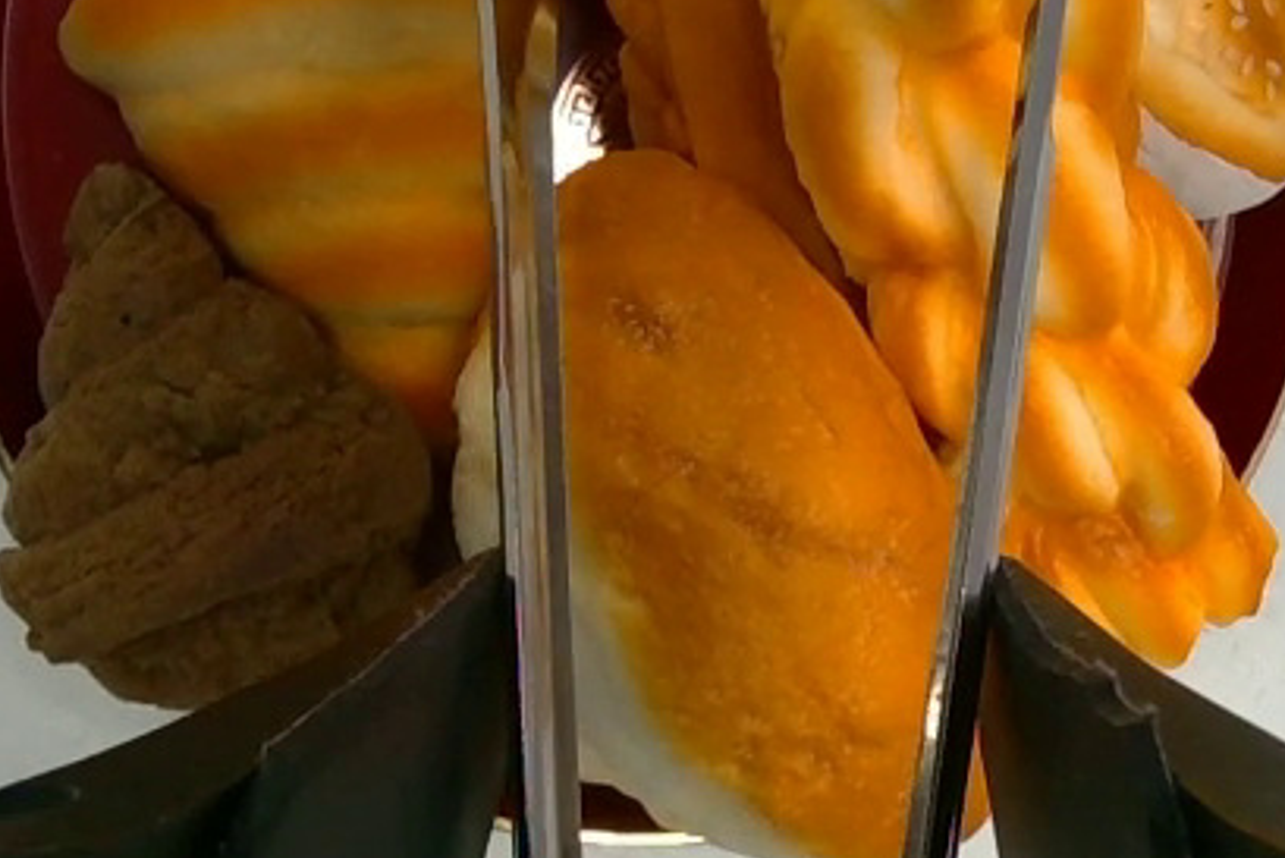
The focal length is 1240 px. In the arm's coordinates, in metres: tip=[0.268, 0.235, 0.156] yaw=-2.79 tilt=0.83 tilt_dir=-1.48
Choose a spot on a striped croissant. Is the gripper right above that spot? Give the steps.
Striped croissant: pixel (271, 17)
Going straight down, the gripper lands at: (678, 522)
Gap right in the picture ≈ -0.062 m
Gap up in the picture ≈ 0.083 m
Picture right, in the arm's axes = (cos(yaw), sin(yaw)) = (cos(-2.79), sin(-2.79)) = (-0.939, -0.344)
Picture up, in the arm's axes = (-sin(yaw), cos(yaw)) = (0.344, -0.939)
Move = gap right × picture right + gap up × picture up = -0.062 × (-0.939, -0.344) + 0.083 × (0.344, -0.939) = (0.087, -0.057) m
Target = tip + move = (0.268, 0.235) + (0.087, -0.057) = (0.355, 0.178) m
Length of the move = √(0.087² + (-0.057)²) = 0.104 m
Lined up (within 0.02 m)? 0.104 ≥ 0.02, so no
